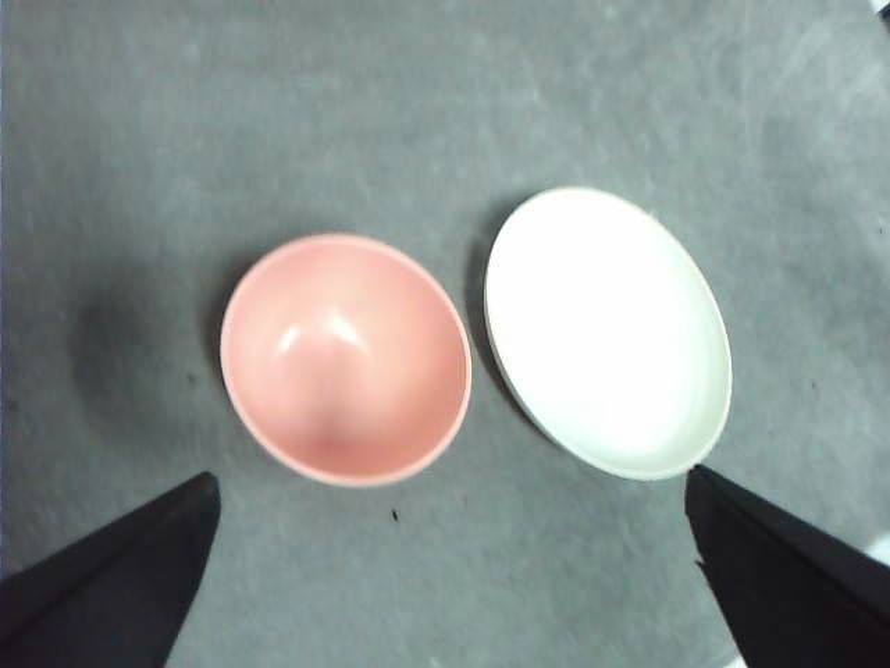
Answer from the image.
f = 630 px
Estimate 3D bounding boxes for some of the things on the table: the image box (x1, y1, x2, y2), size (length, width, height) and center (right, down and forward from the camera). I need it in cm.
- pink bowl: [221, 235, 471, 486]; [11.9, 11.7, 5.4]; [-5.3, 1.8, 32.3] cm
- white oval plate: [485, 188, 731, 480]; [20.1, 18.3, 2.5]; [11.4, -0.3, 43.4] cm

